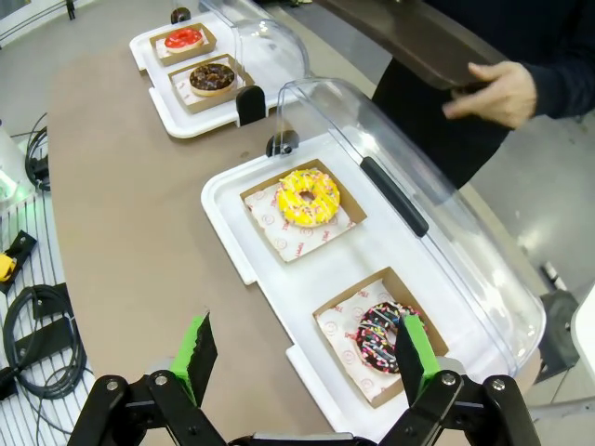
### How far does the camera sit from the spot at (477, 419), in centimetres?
Roughly 8.9 centimetres from the viewpoint.

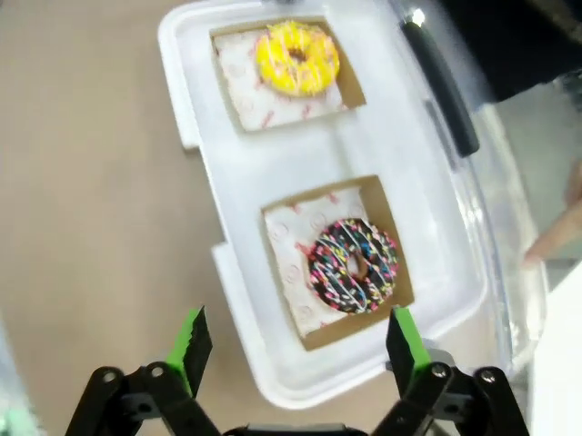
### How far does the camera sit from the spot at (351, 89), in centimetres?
Roughly 34.6 centimetres from the viewpoint.

